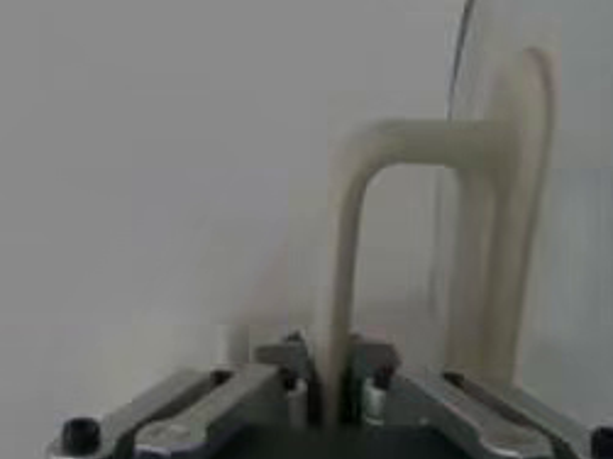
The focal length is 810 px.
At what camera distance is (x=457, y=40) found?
1.809 feet

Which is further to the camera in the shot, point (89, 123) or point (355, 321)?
point (355, 321)

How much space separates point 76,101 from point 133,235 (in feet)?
0.388

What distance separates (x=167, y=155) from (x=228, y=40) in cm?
10.1

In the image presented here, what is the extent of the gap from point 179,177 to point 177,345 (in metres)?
0.160

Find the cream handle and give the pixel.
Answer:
[479,252]

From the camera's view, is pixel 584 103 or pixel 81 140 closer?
pixel 584 103

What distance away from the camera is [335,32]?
0.548m

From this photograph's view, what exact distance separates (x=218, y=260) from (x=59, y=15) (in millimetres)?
225

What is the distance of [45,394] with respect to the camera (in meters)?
0.714

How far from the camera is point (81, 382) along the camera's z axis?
0.709m

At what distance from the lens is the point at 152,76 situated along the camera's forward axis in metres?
0.562

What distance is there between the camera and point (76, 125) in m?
0.580

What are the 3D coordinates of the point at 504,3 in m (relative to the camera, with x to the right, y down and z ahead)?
(0.135, -0.154, 0.538)

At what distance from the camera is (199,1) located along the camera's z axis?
534 mm

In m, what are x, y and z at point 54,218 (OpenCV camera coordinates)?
(-0.195, -0.009, 0.621)

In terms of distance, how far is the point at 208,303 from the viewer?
66.8 centimetres
